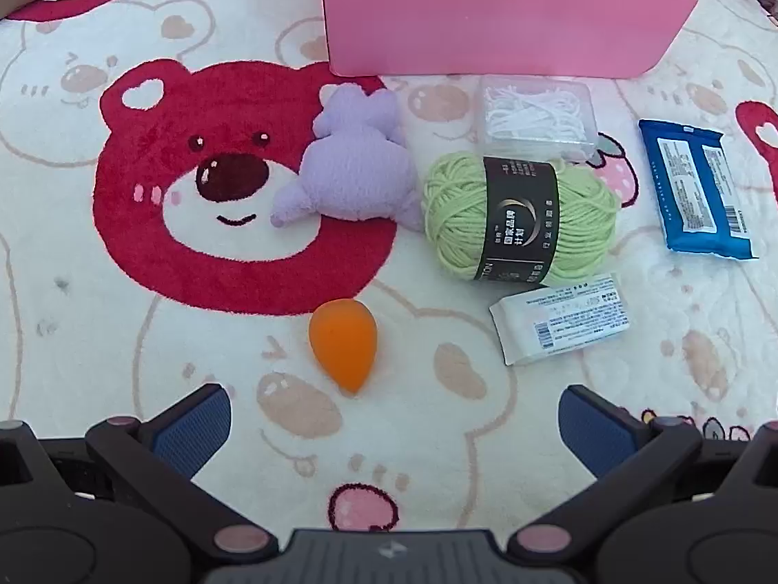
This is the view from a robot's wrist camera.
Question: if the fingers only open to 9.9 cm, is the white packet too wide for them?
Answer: No

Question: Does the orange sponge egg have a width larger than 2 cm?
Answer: Yes

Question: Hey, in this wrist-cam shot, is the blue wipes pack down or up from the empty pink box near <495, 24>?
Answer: down

